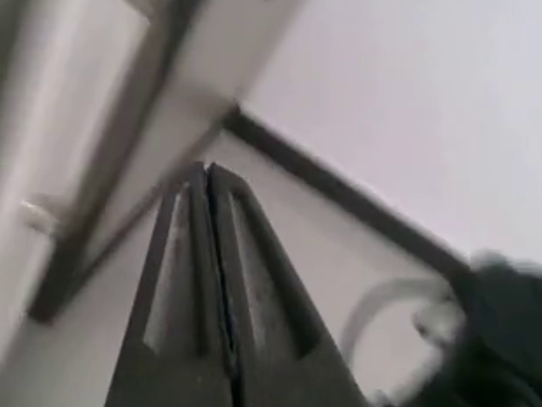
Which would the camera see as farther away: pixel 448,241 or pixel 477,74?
pixel 448,241
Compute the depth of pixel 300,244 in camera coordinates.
118 cm
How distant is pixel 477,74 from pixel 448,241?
36 cm
